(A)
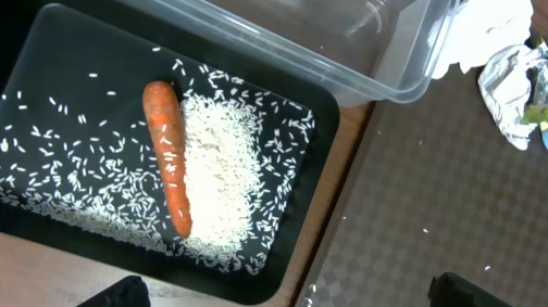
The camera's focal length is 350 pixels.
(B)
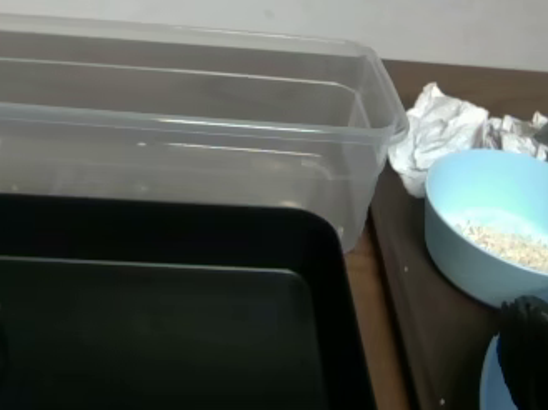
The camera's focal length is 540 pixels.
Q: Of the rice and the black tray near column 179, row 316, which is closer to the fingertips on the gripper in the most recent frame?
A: black tray
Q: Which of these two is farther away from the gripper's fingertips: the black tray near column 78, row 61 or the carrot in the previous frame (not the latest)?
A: black tray
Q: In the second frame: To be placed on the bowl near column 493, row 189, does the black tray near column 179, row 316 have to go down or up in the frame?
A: up
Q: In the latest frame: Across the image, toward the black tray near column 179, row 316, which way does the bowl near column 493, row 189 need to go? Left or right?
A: left
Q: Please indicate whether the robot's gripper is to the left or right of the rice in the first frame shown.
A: right
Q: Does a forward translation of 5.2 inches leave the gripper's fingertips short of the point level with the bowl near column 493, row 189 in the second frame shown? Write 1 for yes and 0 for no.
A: 1
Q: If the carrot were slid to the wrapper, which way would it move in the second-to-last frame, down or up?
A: up
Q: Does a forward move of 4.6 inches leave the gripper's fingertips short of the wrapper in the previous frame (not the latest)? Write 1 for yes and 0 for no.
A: 1
